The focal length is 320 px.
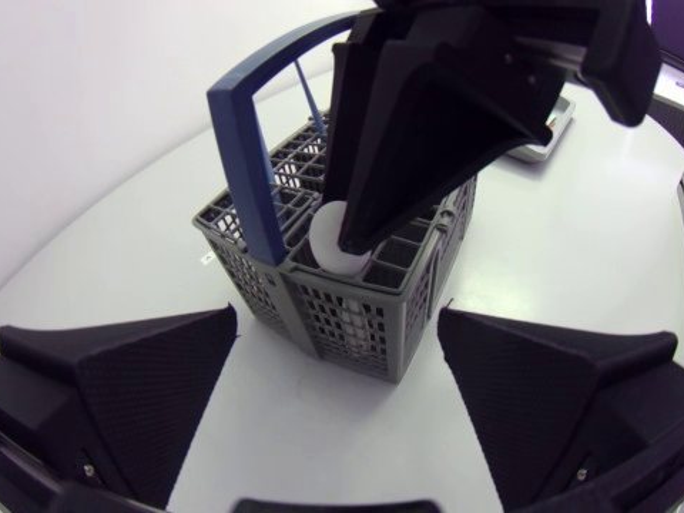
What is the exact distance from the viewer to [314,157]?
0.222 m

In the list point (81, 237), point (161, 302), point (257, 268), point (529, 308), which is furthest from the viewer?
point (81, 237)

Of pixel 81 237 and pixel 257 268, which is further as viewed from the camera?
pixel 81 237

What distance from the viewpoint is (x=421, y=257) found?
14.8cm

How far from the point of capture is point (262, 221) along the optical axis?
0.140 meters

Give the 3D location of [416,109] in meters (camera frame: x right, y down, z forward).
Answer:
(0.021, -0.041, 0.082)

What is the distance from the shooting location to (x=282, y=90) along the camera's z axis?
748 mm

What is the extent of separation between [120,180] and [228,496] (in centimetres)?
61.6

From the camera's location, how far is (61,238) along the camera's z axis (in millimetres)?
439

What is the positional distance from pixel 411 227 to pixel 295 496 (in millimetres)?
192

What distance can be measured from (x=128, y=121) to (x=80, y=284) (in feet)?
1.133

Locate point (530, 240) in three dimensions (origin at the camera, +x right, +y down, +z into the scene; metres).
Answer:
(0.196, -0.014, 0.295)

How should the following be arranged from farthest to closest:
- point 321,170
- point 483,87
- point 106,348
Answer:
1. point 321,170
2. point 483,87
3. point 106,348

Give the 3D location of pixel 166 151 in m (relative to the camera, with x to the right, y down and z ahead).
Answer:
(-0.379, -0.220, 0.595)

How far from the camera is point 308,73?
30.80 inches

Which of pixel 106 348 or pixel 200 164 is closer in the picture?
pixel 106 348

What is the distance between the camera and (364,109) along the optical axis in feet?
0.420

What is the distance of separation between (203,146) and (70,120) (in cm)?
28.5

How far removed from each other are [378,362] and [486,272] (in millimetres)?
144

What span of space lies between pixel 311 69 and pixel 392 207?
0.847m

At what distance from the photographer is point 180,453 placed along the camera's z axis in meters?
0.065

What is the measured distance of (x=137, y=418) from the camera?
0.051 metres

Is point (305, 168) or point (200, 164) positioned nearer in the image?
point (305, 168)
